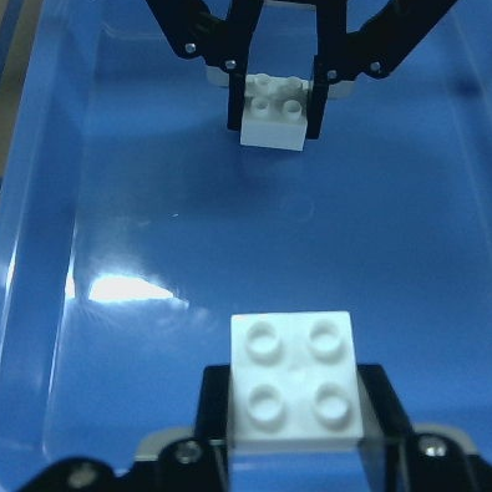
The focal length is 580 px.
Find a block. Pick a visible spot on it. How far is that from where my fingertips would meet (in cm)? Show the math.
Where the fingertips would meet: at (293, 401), depth ≈ 16.0 cm
Block: at (293, 360), depth ≈ 14.5 cm
Forward = object depth − fingertip depth = 14.5 − 16.0 = -1.5 cm
Right of the fingertips ≈ -0.1 cm
Down from the fingertips ≈ -1.6 cm
Distance = √(forward² + right² + down²) = √((-1.5)² + (-0.1)² + (-1.6)²) = 2.2 cm
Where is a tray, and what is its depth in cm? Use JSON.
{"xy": [445, 214], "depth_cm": 28.1}
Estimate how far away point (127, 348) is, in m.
0.247
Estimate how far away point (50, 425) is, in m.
0.229
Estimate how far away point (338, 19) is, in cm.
23.0
